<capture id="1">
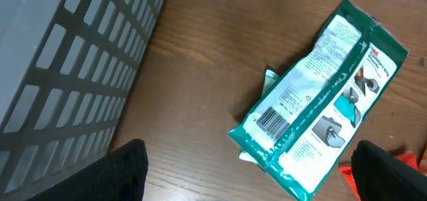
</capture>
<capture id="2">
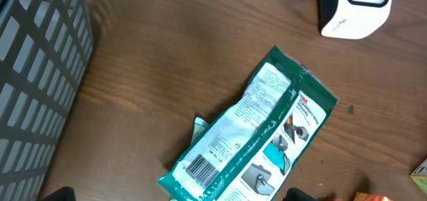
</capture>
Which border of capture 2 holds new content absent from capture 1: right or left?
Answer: right
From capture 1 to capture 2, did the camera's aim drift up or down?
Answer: up
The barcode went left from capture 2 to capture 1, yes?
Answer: no
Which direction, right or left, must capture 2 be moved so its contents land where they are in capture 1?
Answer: right
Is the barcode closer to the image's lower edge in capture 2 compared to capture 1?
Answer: yes
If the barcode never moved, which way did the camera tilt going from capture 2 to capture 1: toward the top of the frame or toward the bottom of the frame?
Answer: toward the bottom of the frame
